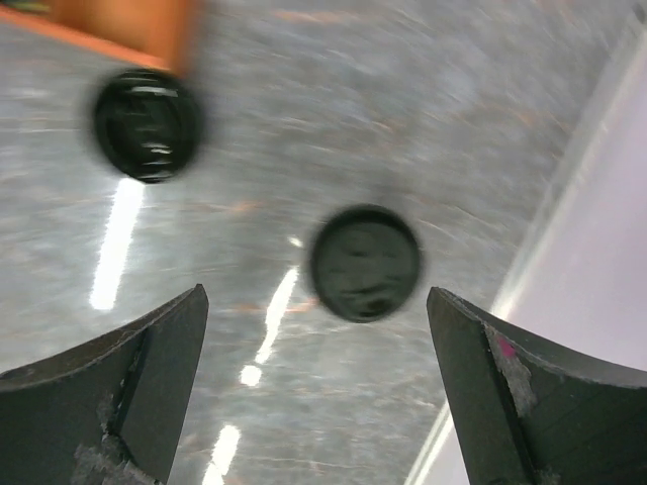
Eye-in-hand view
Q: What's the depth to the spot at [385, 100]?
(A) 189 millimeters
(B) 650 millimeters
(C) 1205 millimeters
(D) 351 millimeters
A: D
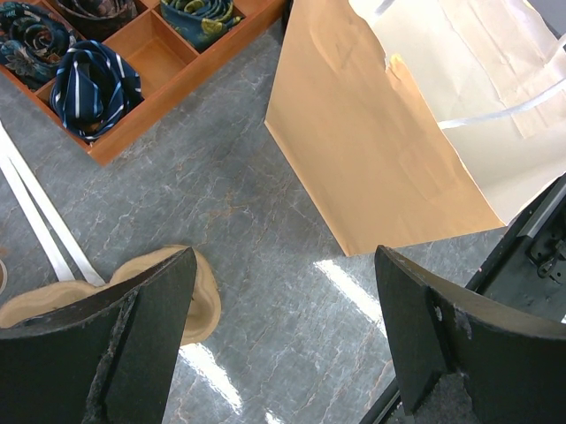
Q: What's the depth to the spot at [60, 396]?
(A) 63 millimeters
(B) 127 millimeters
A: A
